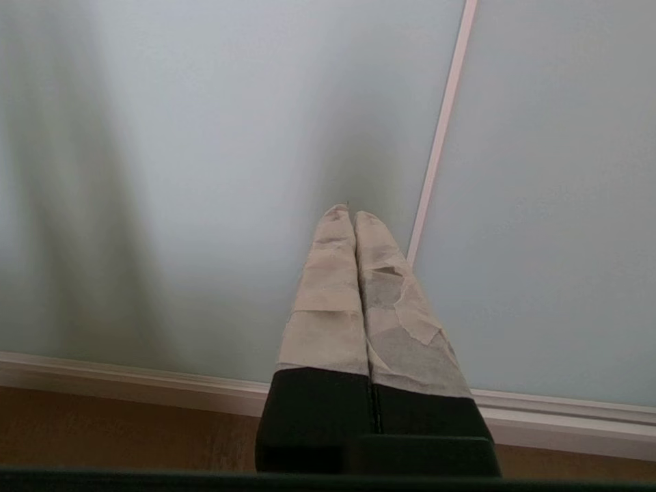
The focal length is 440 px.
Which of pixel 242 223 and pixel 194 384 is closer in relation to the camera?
pixel 242 223

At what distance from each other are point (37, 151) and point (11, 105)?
0.209ft

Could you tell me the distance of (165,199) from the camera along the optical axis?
609mm

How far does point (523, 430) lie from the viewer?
2.788 ft

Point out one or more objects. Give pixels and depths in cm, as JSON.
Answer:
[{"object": "thin frame strip", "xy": [436, 149], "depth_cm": 55.5}, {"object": "pale bottom rail", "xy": [96, 385], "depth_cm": 82.3}]

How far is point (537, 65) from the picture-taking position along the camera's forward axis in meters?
0.499

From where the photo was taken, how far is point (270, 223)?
0.624m

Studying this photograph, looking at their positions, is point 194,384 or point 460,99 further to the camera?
point 194,384

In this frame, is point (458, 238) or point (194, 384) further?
point (194, 384)

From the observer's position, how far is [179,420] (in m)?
0.825

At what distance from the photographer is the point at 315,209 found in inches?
23.96

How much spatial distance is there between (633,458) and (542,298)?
475 millimetres

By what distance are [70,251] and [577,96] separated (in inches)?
28.96

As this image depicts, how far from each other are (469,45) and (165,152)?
392 millimetres

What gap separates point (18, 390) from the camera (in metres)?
0.835

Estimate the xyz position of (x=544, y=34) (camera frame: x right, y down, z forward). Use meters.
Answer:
(0.232, -0.228, 0.481)

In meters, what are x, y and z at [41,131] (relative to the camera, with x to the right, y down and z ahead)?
(-0.384, -0.153, 0.561)

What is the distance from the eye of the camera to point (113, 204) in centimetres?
61.9
